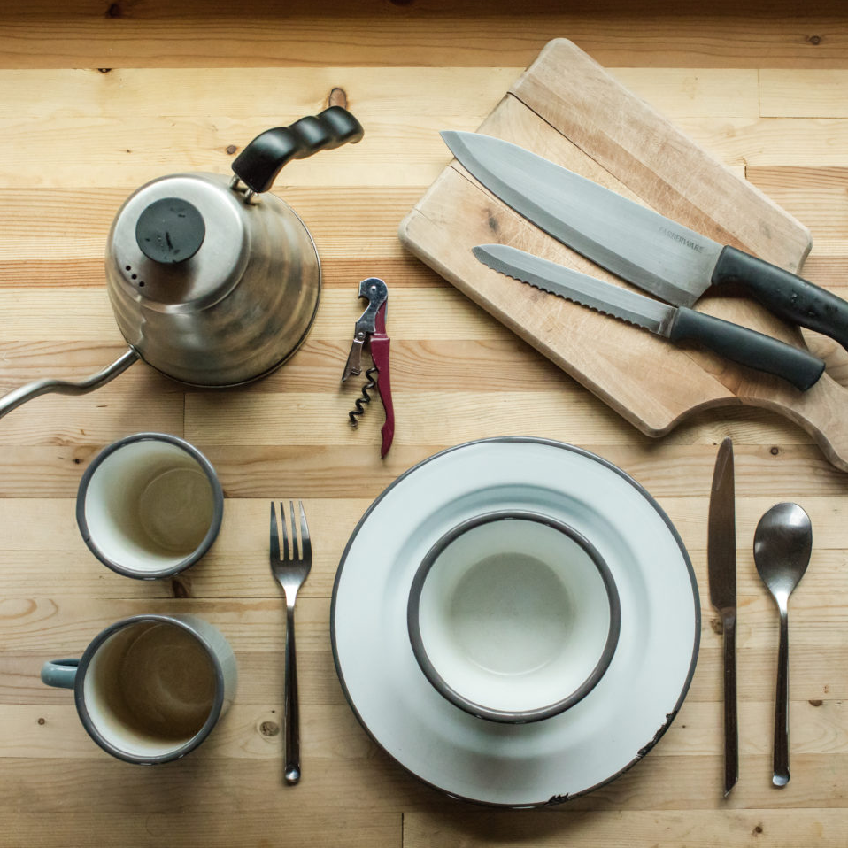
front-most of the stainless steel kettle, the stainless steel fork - the stainless steel kettle
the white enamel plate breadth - 9.9 inches
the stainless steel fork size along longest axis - 7.9 inches
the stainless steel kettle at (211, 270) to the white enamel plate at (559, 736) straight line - 15.1 inches
